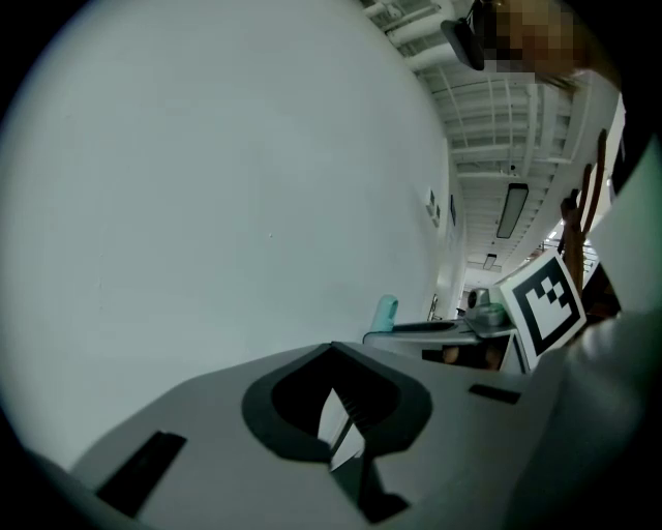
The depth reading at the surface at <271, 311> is 182 mm.
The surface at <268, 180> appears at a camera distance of 157 mm.
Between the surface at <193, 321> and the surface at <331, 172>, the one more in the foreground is the surface at <193, 321>.
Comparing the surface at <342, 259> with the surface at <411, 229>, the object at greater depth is the surface at <411, 229>.
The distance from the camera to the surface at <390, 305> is 156 mm.
